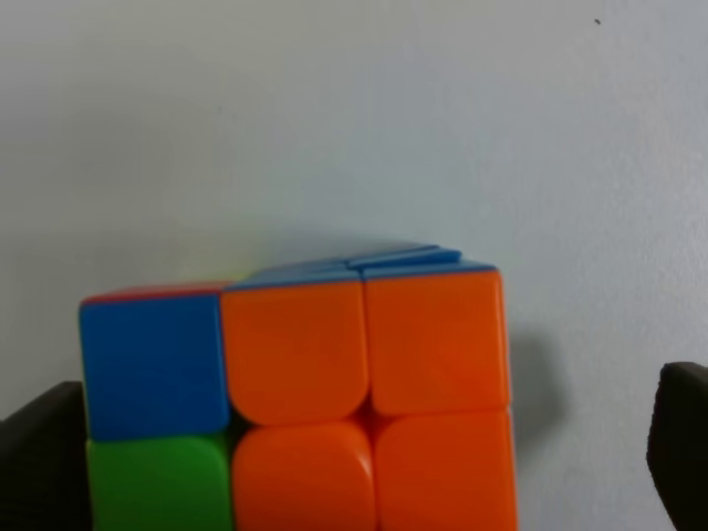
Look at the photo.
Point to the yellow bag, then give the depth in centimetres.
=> can't see any yellow bag
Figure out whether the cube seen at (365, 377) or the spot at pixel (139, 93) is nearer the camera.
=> cube seen at (365, 377)
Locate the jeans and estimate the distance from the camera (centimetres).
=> can't see any jeans
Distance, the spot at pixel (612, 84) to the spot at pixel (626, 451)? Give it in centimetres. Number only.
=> 7.8
